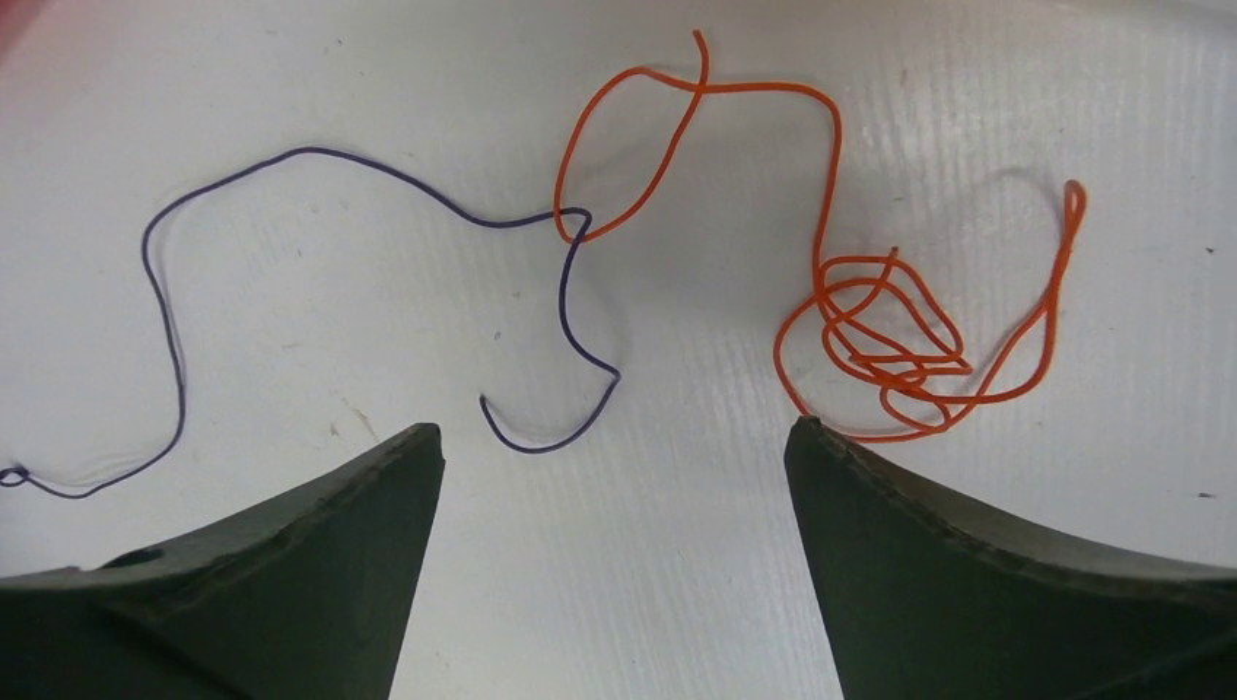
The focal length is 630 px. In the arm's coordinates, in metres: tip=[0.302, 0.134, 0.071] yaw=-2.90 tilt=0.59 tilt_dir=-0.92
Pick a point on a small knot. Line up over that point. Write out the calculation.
Small knot: pixel (15, 474)
Going straight down, the gripper lands at: (661, 351)
Error right in the picture ≈ -0.323 m
Error up in the picture ≈ -0.093 m
Picture right, in the arm's axes = (cos(yaw), sin(yaw)) = (cos(-2.90), sin(-2.90)) = (-0.971, -0.239)
Picture up, in the arm's axes = (-sin(yaw), cos(yaw)) = (0.239, -0.971)
Move = error right × picture right + error up × picture up = -0.323 × (-0.971, -0.239) + (-0.093) × (0.239, -0.971) = (0.291, 0.167) m
Goal = tip + move = (0.302, 0.134) + (0.291, 0.167) = (0.593, 0.301) m
Distance to move = √(0.291² + 0.167²) = 0.336 m
Lined up before the move (within 0.02 m)? 0.336 ≥ 0.02, so no
